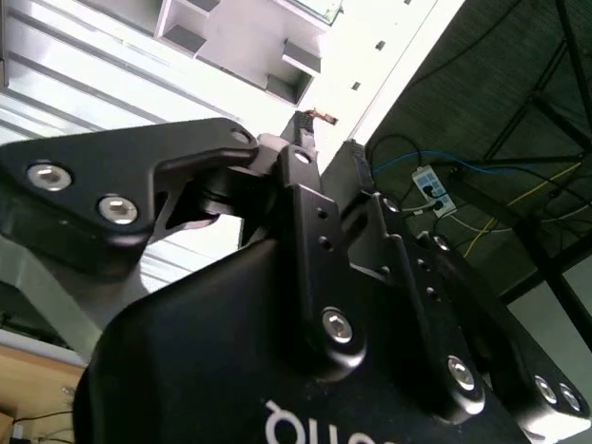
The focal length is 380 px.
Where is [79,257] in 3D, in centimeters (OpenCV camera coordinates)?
(-3.9, 0.6, 6.7)

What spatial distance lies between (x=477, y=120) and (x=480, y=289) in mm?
1250

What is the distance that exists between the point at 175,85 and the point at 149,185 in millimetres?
308

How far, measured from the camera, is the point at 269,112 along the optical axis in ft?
1.193

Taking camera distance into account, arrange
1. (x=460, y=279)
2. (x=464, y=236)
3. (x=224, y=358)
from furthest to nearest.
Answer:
(x=464, y=236) → (x=460, y=279) → (x=224, y=358)

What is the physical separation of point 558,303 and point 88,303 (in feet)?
5.899

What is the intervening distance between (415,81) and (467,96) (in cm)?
17.3

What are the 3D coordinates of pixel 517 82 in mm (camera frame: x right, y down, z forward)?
(662, -419, 1118)

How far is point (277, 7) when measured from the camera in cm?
29.9

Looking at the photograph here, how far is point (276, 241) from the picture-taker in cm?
9.4

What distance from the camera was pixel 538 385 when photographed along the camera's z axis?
0.298ft

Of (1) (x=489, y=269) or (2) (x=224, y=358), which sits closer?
(2) (x=224, y=358)

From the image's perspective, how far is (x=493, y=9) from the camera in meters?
1.001

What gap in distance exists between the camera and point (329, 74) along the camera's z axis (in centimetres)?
33.5

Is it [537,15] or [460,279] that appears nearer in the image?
[460,279]

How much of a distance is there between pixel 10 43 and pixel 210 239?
0.275m

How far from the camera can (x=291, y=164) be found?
11.3 cm

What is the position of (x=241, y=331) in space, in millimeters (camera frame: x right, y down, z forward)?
(-10, 20, 68)

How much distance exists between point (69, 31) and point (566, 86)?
4.222 ft

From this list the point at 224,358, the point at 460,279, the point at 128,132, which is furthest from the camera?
the point at 460,279

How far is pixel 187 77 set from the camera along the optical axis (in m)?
0.345

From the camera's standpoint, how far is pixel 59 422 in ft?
3.722

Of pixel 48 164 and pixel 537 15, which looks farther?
pixel 537 15
